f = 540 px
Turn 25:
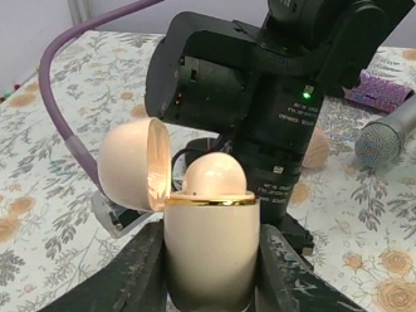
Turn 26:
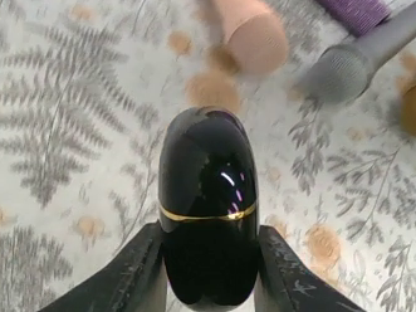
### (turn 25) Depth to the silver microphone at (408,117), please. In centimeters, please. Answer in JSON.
{"result_cm": 61.5}

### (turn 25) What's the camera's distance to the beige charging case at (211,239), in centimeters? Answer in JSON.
{"result_cm": 11.6}

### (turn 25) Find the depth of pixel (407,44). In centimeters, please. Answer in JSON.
{"result_cm": 86.9}

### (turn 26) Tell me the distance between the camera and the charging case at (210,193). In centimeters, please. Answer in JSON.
{"result_cm": 11.3}

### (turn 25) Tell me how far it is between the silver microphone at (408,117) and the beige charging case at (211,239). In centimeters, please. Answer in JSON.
{"result_cm": 55.3}

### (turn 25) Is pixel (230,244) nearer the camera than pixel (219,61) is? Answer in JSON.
{"result": true}

